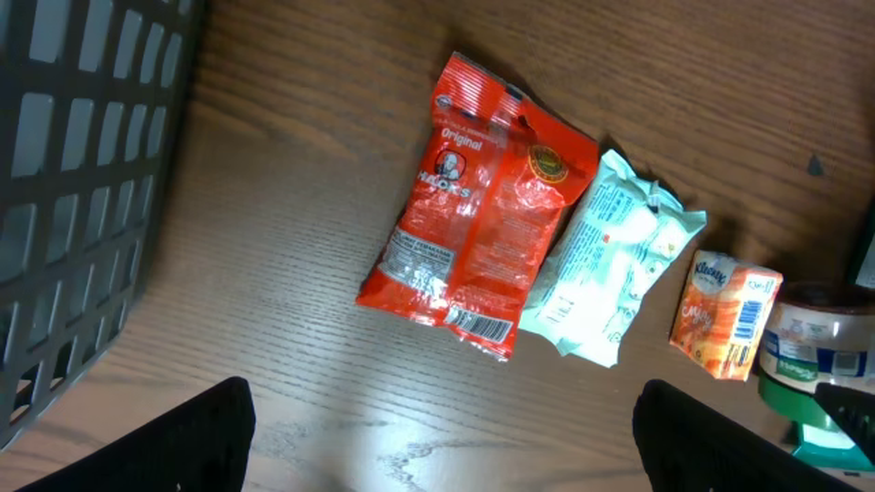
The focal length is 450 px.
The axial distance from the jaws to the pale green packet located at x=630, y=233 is 0.188 m.
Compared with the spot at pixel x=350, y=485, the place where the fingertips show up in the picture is higher.
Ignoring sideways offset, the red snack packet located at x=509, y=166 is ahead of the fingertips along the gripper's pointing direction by 0.183 m.
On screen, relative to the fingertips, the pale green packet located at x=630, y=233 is higher.
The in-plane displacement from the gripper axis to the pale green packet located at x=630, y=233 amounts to 0.122 m to the right and 0.045 m down.
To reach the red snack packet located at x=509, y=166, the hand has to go right.
